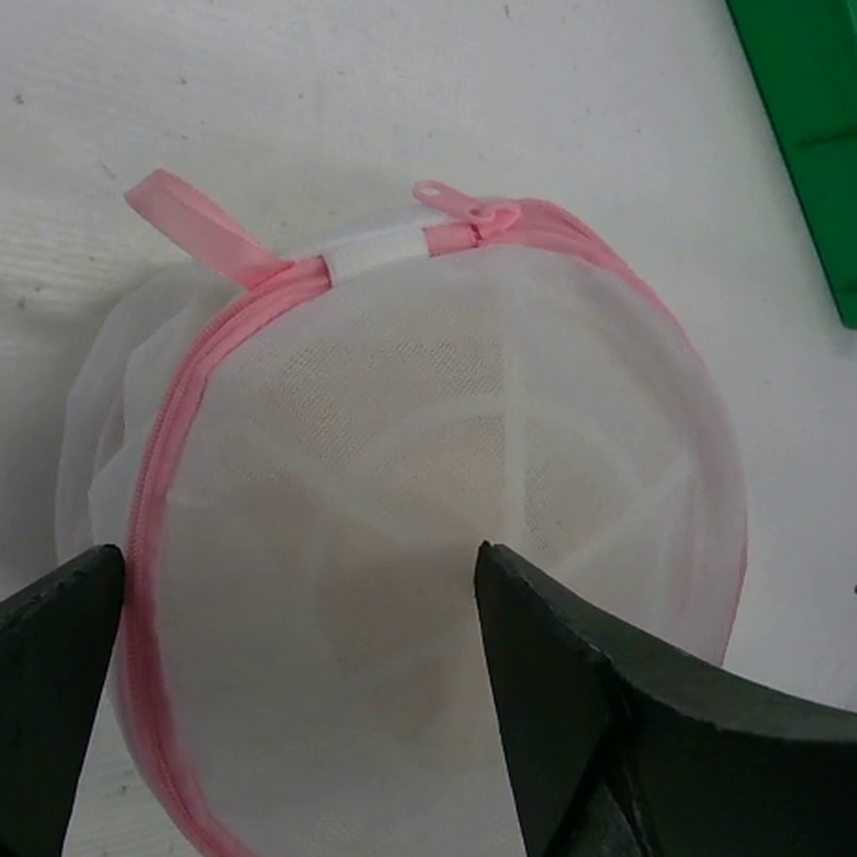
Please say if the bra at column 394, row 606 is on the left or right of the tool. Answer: right
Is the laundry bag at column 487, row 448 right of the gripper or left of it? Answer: right
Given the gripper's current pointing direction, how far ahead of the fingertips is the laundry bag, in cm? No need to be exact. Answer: 2
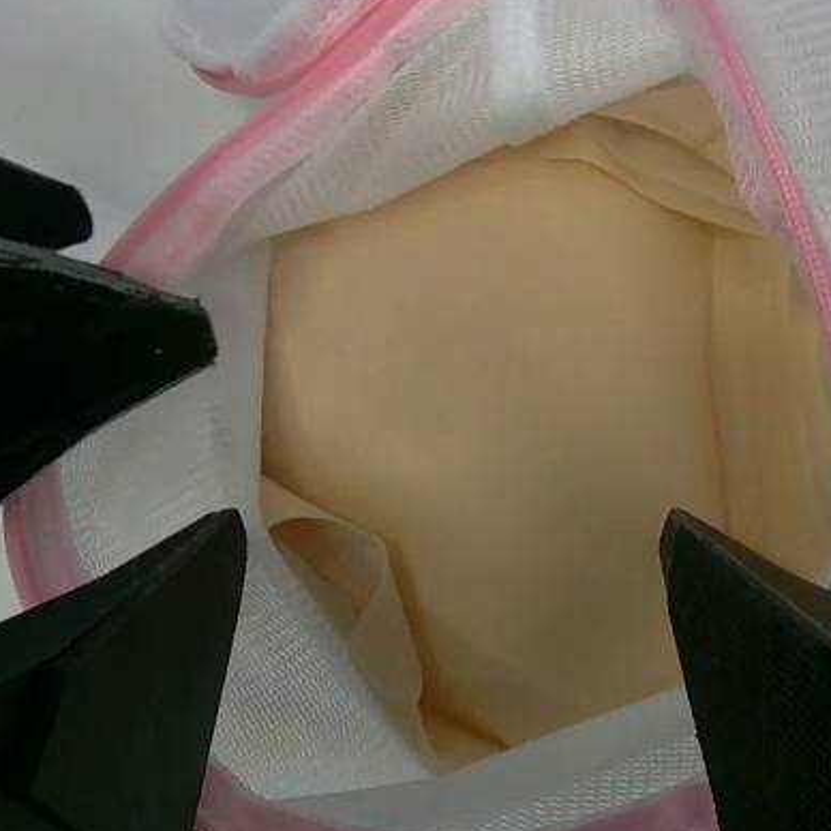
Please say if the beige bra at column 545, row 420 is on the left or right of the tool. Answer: right
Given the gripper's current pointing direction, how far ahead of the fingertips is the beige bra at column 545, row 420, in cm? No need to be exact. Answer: 2
